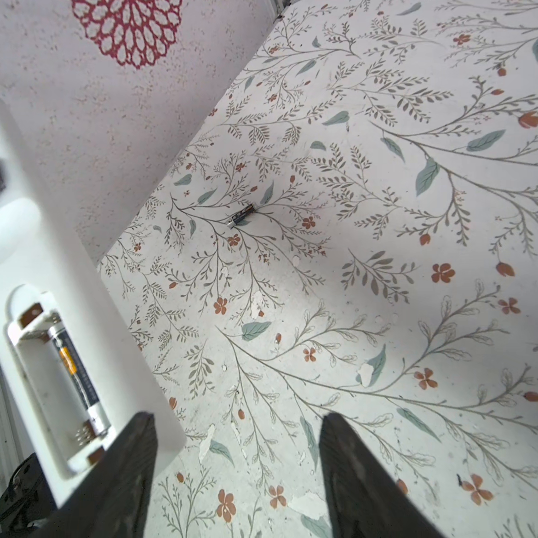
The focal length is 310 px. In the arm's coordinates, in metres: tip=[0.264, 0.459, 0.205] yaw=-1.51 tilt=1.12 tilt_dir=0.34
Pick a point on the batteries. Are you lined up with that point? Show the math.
Batteries: at (79, 368)
Spot straight below the gripper: (356, 451)
Offset right in the picture ≈ -0.055 m
Offset up in the picture ≈ 0.020 m
Picture right, in the arm's axes = (cos(yaw), sin(yaw)) = (cos(-1.51), sin(-1.51)) = (0.061, -0.998)
Picture up, in the arm's axes = (-sin(yaw), cos(yaw)) = (0.998, 0.061)
Move = offset right × picture right + offset up × picture up = -0.055 × (0.061, -0.998) + 0.020 × (0.998, 0.061) = (0.017, 0.056) m
Goal = tip + move = (0.264, 0.459) + (0.017, 0.056) = (0.281, 0.515) m
Length of the move = √(0.017² + 0.056²) = 0.059 m
Lined up (within 0.02 m)? 0.059 ≥ 0.02, so no
